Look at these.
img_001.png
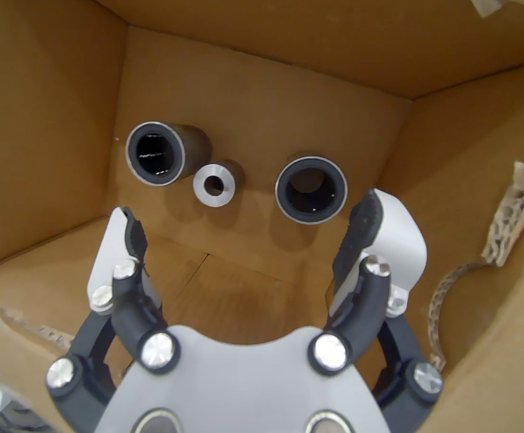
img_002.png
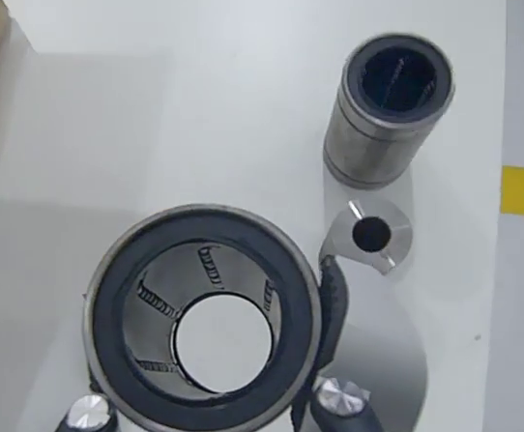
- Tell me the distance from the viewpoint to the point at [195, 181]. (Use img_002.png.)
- 0.287 m
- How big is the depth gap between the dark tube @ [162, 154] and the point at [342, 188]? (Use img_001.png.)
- 0.036 m
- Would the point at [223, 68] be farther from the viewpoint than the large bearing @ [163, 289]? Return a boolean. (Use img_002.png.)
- True
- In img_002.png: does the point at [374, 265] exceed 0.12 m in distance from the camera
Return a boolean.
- True
